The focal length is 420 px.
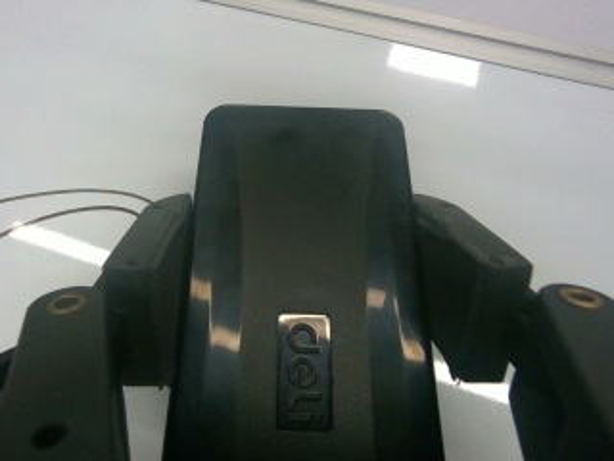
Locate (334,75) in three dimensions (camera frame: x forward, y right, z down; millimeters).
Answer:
(153, 10, -56)

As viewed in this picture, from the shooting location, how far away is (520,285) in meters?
0.073

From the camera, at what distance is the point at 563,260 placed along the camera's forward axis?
0.129 m

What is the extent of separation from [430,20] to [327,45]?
4.4 cm

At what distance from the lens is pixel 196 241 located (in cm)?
8.6

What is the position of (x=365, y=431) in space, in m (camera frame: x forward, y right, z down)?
(0.071, 0.010, 0.034)

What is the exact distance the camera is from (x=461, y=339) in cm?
7.9

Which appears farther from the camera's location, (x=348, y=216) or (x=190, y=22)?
(x=190, y=22)

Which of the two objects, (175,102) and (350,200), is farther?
(175,102)

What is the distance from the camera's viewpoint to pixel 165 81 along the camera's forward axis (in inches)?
5.67

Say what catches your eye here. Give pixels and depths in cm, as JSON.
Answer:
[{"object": "black eraser", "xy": [304, 279], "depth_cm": 8.3}]

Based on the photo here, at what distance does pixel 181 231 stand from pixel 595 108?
6.01 inches

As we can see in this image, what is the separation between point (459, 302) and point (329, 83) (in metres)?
0.099

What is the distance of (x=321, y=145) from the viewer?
0.099m

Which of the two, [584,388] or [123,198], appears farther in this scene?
[123,198]

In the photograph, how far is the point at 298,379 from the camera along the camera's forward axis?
0.074m

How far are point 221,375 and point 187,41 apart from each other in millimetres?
130

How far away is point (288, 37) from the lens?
159mm
